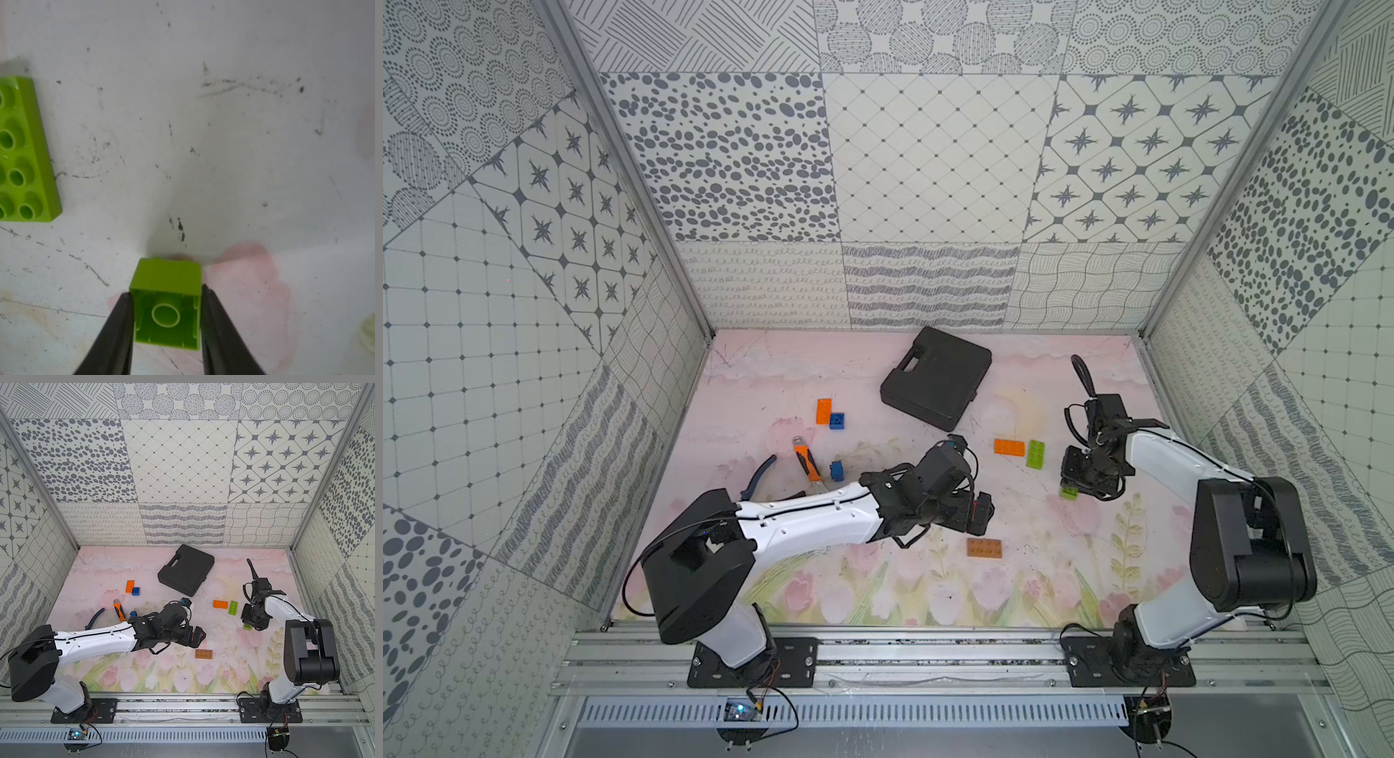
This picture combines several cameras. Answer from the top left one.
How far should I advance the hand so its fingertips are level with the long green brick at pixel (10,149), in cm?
2.4 centimetres
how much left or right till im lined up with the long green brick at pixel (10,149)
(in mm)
Left: 68 millimetres
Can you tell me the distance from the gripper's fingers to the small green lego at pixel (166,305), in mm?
2 millimetres
